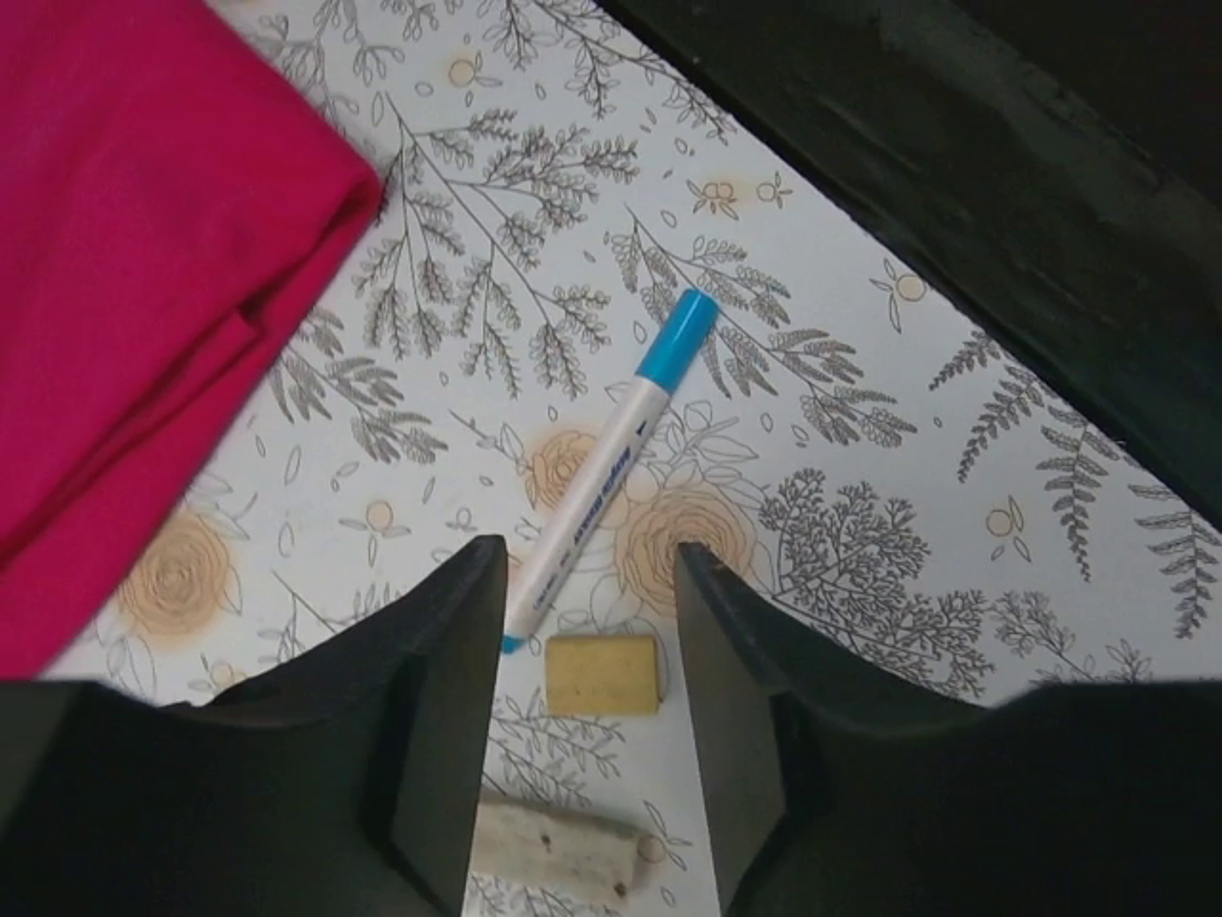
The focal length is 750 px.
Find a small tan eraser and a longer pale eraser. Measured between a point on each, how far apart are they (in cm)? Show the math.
Small tan eraser: at (606, 673), depth ≈ 21.5 cm
Longer pale eraser: at (556, 845), depth ≈ 21.5 cm
Difference across the image ≈ 5.2 cm
Depth difference = 21.5 - 21.5 = 0.0 cm
Distance = √(difference across the image² + depth difference²) = √(5.2² + 0.0²) = 5.2 cm
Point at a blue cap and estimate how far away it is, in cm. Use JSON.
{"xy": [678, 341], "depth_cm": 22.1}
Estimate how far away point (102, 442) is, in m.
0.240
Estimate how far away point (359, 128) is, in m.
0.251
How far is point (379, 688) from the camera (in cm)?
7.5
